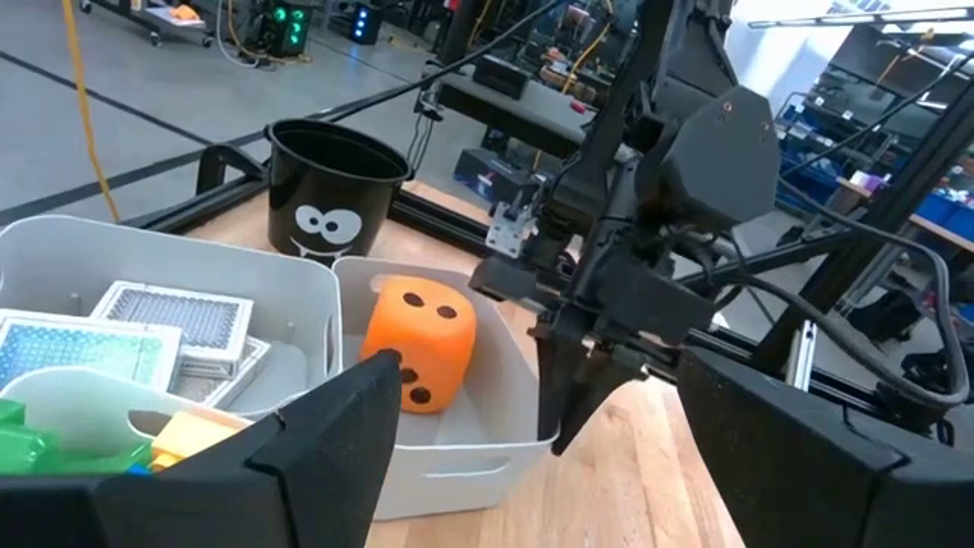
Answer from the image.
lateral and vertical TCP move to the white bin seen at (467,449) (inches): left: 1.0; down: 5.4
the white bin seen at (467,449) distance along gripper axis (inches): 5.5
the black cup forward offset from fingertips along the gripper's pointing direction (inches): 14.5
the orange die lateral offset from the fingertips (inches): left: 2.4
forward distance from the jaw tips along the gripper's pointing direction to the orange die (inches): 9.6
the black cup left or right of hand: left
